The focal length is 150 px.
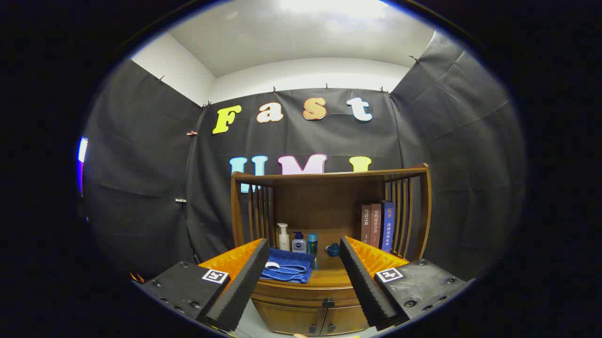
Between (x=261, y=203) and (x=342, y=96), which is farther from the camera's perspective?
(x=342, y=96)

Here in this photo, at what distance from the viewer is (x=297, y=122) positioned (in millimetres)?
1259

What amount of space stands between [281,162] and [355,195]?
673 mm

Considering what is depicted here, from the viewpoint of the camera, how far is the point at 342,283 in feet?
1.131

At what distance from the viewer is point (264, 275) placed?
0.367m

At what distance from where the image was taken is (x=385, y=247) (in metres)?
0.476

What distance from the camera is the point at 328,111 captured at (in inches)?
50.16

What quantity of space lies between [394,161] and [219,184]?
4.710 ft

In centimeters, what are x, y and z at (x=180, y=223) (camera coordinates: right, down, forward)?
(-103.5, 46.2, 91.6)

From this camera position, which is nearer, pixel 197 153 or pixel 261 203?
pixel 261 203

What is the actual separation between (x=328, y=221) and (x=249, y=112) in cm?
130.1

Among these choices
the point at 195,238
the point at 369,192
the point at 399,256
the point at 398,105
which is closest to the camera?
the point at 399,256

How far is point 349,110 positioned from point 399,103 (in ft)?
1.927

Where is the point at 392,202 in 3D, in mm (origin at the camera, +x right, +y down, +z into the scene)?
(336, 117, 512)

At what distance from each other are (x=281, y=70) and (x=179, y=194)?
209.1cm

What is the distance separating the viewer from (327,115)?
1.260 metres

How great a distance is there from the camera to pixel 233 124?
4.179 feet

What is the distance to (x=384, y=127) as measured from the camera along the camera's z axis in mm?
1182

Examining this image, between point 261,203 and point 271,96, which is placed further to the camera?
point 271,96

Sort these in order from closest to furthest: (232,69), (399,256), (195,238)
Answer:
(399,256), (195,238), (232,69)

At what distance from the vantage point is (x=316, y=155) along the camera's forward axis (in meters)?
1.167

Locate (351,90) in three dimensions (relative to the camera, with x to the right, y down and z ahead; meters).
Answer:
(0.498, -1.024, 1.339)

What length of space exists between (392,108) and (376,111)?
202 millimetres
